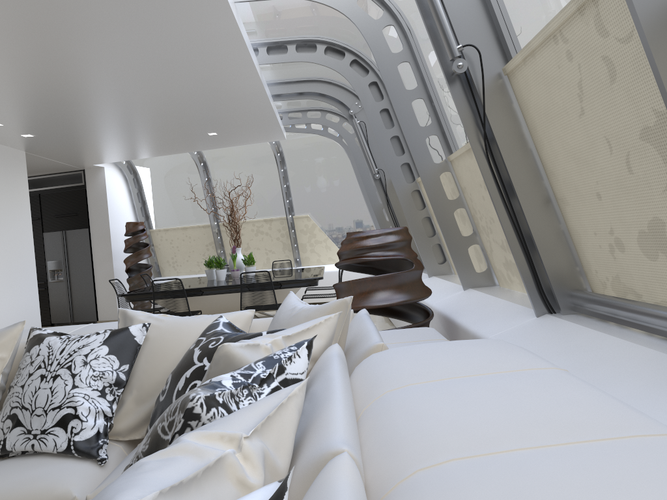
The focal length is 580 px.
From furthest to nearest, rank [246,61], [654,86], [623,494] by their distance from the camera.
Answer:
1. [246,61]
2. [654,86]
3. [623,494]

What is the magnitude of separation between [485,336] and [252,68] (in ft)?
12.3

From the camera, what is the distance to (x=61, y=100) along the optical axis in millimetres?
6105

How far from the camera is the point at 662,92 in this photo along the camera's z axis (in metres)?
1.30

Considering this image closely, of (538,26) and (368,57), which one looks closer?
(538,26)

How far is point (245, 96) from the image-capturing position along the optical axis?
6.55 metres

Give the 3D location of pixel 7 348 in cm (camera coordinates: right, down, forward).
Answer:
(-131, 40, 232)

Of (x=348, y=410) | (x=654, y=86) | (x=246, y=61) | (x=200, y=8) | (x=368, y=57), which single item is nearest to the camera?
(x=348, y=410)

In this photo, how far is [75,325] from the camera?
9.98 ft

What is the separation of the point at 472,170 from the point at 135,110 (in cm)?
450

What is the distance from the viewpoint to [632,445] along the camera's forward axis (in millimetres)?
836

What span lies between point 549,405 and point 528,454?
0.71ft

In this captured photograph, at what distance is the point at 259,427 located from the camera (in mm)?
948

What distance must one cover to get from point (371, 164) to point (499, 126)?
4595 mm

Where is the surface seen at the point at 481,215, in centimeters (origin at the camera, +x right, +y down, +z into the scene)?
(104, -24, 408)

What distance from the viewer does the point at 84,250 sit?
10825 millimetres

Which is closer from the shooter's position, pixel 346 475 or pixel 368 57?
pixel 346 475

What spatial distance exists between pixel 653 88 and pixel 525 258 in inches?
48.7

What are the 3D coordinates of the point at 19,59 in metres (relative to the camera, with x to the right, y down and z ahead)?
(-2.61, -1.58, 4.80)

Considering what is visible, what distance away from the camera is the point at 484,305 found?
3621 mm

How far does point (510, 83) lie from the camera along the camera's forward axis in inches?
106

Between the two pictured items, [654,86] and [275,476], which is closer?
[275,476]

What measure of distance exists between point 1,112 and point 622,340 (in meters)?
6.64
